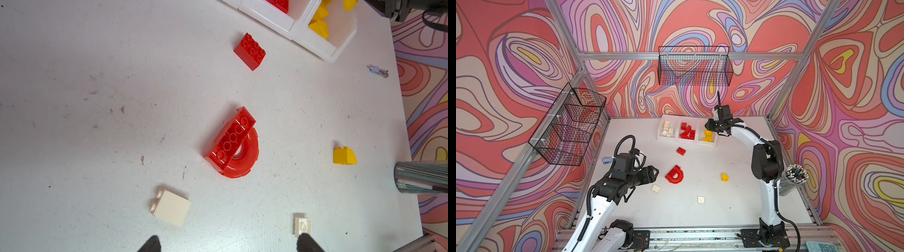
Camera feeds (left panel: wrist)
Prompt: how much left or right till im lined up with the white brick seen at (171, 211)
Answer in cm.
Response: left 6.7

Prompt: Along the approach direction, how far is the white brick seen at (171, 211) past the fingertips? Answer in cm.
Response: 10.7

